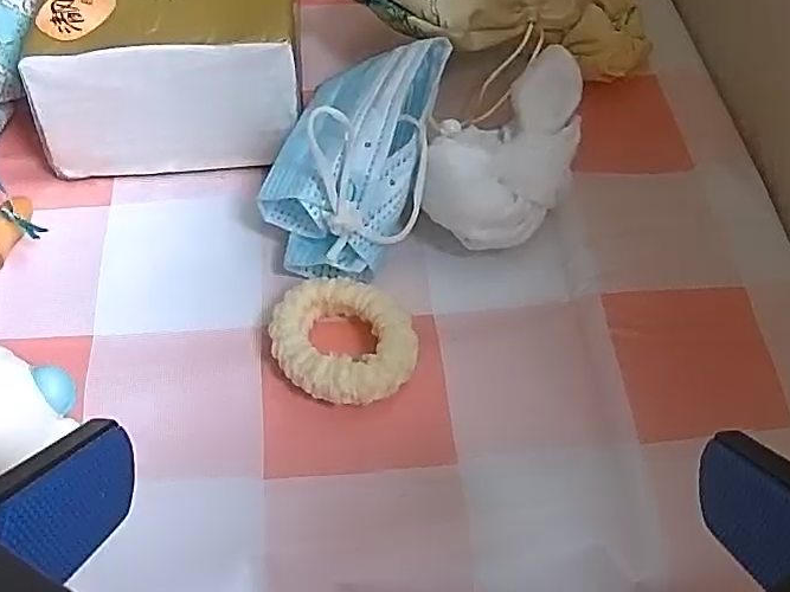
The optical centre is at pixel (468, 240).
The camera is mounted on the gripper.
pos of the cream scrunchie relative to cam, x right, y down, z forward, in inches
(-1.1, 1.7, 9.9)
